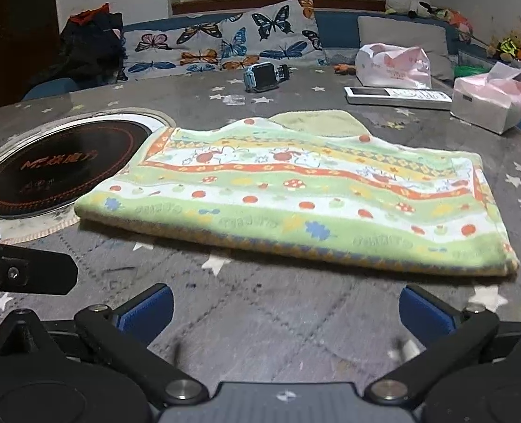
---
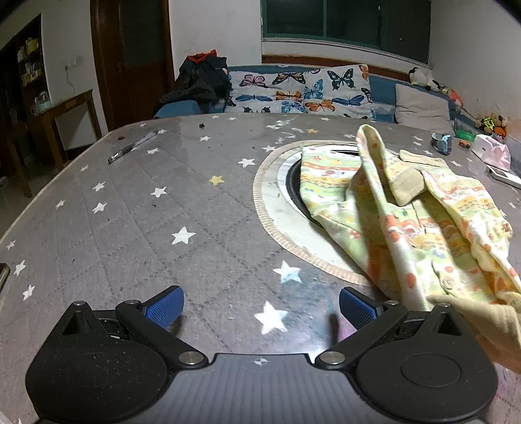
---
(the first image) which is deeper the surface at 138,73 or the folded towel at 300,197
the surface at 138,73
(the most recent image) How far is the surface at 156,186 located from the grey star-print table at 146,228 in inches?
3.5 inches
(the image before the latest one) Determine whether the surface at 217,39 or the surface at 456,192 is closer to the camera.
the surface at 456,192
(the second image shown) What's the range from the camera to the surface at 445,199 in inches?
8.6 inches
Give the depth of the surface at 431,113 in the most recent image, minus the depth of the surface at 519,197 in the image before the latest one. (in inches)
51.3 inches
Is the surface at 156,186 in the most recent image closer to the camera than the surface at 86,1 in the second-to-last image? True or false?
true
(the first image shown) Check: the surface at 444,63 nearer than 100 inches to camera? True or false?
true
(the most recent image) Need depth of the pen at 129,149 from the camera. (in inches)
16.2 inches
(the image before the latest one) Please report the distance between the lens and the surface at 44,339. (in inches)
2.6 inches
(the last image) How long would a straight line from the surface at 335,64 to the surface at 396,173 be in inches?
90.5 inches
